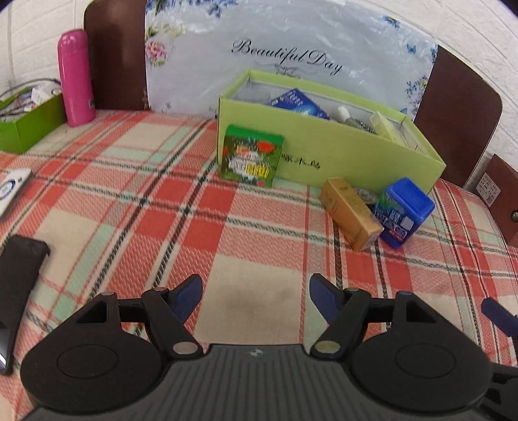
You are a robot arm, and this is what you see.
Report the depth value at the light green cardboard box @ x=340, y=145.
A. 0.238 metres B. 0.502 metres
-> A.
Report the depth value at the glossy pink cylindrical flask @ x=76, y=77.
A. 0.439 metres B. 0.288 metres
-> B.
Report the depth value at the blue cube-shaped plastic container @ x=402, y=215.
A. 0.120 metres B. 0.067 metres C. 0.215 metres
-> C.
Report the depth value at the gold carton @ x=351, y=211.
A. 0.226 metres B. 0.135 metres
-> A.
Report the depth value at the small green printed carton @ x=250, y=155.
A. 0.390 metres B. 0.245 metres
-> B.
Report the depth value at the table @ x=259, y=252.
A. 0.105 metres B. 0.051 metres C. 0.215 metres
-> C.
